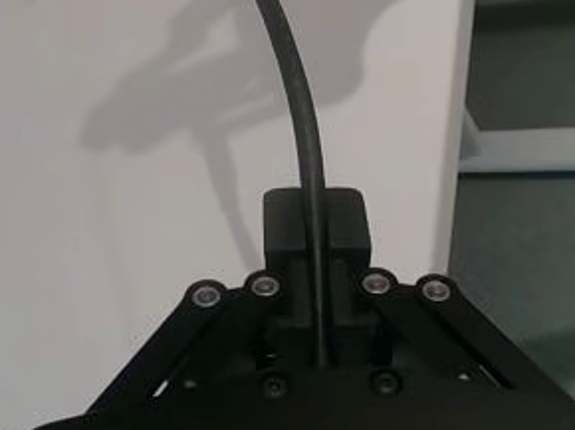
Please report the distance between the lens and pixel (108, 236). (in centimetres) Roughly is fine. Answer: 37
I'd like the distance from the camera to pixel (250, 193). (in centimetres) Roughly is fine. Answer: 35
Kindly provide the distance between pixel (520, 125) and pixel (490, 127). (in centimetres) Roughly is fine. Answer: 5
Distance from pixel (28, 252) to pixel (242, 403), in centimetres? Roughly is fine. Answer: 29
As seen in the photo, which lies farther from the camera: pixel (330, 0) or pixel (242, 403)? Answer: pixel (330, 0)
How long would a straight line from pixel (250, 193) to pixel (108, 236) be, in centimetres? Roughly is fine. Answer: 7
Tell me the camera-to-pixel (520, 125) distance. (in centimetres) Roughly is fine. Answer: 146
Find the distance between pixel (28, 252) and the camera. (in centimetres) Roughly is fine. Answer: 38
